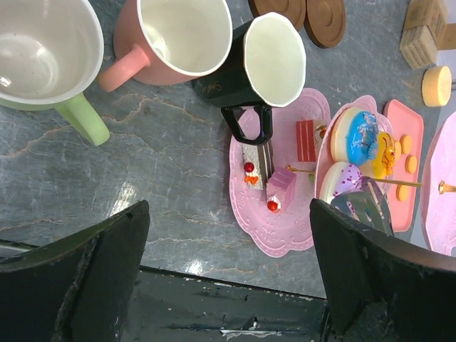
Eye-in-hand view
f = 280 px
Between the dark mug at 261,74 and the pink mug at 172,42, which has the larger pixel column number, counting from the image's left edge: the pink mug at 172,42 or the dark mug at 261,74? the dark mug
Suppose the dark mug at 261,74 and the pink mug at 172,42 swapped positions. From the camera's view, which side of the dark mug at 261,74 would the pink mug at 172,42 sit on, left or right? right
